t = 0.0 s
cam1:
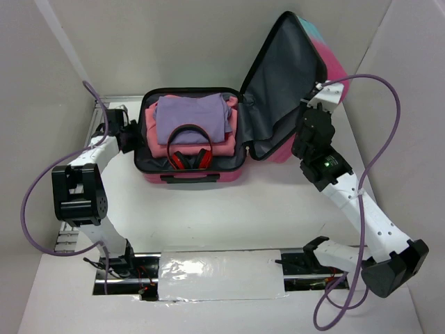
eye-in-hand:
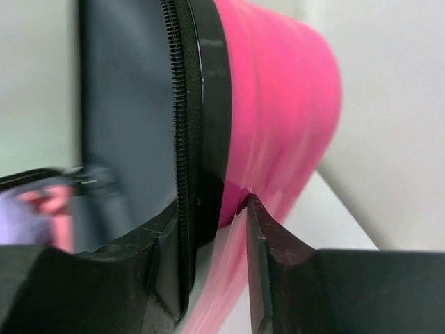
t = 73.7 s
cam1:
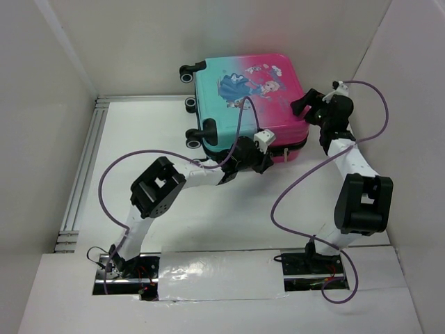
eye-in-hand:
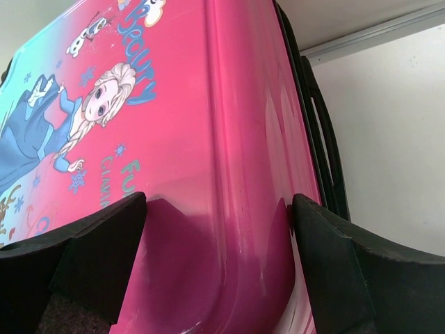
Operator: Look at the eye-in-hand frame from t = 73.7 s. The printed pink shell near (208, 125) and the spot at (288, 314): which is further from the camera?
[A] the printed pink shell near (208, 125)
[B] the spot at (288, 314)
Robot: A
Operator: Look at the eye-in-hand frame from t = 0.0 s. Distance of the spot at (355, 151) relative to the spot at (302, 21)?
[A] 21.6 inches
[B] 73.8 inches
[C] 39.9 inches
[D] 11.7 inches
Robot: D
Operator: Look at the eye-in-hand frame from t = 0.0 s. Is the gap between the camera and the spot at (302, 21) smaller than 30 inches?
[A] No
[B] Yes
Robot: B
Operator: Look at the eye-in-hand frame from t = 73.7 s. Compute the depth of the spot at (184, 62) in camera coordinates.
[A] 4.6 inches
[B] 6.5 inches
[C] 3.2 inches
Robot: B
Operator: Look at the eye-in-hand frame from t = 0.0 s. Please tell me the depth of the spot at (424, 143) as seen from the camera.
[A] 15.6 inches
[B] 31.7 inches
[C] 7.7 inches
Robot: A
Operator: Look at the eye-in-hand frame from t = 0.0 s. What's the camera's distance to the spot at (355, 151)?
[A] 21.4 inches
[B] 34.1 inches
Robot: A
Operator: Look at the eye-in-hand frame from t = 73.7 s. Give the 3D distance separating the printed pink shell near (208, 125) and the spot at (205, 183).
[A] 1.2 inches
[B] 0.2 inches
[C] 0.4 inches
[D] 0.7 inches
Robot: A
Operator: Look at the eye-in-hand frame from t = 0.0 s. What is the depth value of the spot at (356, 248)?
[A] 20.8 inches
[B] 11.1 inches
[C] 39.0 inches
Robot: A
